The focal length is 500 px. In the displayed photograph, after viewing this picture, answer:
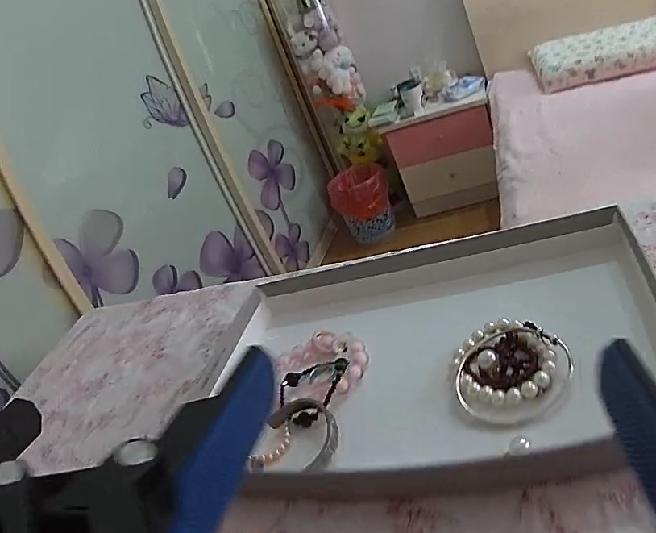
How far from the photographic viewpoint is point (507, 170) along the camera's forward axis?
1.264 metres

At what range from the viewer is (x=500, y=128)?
1528 millimetres

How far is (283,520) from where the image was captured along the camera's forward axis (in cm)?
27.4

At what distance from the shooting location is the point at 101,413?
18.12 inches

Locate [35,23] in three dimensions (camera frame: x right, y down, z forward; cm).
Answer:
(-82.1, -59.2, 104.0)

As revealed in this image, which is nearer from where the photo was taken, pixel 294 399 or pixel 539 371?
pixel 539 371

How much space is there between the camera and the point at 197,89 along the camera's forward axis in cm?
160.7

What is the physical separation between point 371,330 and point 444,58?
2041mm

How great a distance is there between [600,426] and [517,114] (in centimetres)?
151.8

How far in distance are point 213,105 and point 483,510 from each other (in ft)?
5.662

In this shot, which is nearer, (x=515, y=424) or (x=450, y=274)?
(x=515, y=424)

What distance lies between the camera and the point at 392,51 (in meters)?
2.159

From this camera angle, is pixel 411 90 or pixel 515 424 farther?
pixel 411 90

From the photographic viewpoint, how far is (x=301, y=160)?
7.483 feet

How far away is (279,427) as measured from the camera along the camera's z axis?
34.2cm

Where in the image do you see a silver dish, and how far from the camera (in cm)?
(514, 376), 28.0 cm

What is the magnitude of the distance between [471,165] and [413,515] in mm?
1903

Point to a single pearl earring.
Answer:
(518,446)

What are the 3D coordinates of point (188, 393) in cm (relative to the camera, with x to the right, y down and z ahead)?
(-12.9, 11.4, 42.8)
